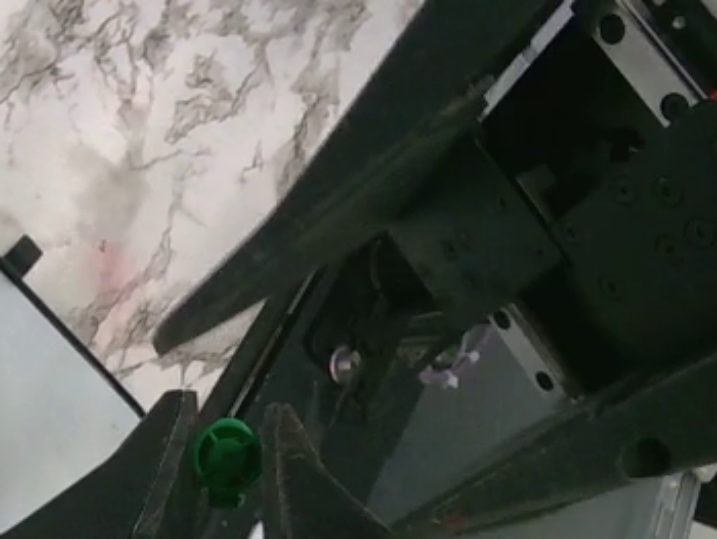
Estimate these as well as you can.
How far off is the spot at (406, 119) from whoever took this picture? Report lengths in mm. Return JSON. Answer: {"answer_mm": 174}
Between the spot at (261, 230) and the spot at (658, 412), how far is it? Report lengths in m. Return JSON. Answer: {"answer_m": 0.091}
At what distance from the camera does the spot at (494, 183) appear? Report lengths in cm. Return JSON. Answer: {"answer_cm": 19.7}
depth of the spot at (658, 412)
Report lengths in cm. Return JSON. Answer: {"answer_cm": 16.1}
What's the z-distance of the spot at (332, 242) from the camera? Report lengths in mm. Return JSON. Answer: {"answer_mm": 206}
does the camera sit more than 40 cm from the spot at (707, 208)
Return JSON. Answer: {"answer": false}
